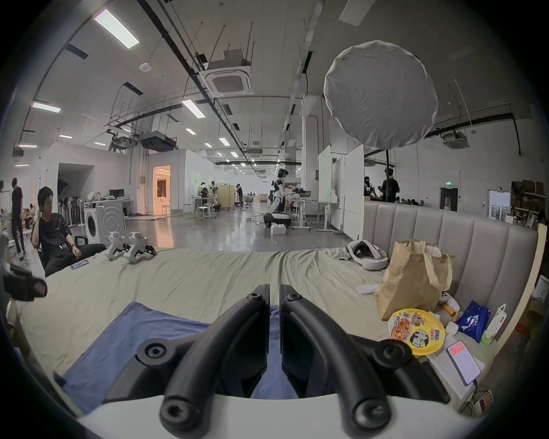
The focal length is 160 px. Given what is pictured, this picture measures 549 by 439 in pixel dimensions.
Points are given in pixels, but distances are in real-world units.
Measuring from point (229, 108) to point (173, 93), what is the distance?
2.703m

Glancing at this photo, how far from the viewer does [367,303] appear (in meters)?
0.479

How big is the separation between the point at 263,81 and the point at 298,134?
2946mm

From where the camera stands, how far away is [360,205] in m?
2.532

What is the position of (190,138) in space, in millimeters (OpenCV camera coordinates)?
(-3954, -3875, 6427)

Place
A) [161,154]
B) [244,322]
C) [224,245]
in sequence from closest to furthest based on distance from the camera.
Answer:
[244,322] < [224,245] < [161,154]

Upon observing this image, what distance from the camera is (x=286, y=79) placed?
154.70 inches

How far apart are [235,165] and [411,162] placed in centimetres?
775.3

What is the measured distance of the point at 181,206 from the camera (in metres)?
6.292

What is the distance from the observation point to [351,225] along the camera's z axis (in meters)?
2.923

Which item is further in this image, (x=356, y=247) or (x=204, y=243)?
(x=204, y=243)

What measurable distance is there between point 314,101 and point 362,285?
452.2 cm

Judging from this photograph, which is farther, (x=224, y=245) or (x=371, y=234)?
(x=224, y=245)

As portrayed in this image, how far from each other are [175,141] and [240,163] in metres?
3.262

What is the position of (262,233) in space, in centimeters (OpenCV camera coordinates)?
(-27.7, 31.0, 362.1)

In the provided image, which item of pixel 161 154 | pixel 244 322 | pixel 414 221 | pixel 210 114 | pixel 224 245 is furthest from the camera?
pixel 161 154

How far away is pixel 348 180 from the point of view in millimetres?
3022

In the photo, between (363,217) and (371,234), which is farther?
(363,217)

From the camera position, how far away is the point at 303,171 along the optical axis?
5.795 m

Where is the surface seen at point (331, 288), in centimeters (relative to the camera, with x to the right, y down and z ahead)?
(23.4, 28.0, 60.2)

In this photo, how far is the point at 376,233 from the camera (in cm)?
88.5

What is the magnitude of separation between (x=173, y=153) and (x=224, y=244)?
19.203 feet

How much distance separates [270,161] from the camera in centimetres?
700.1
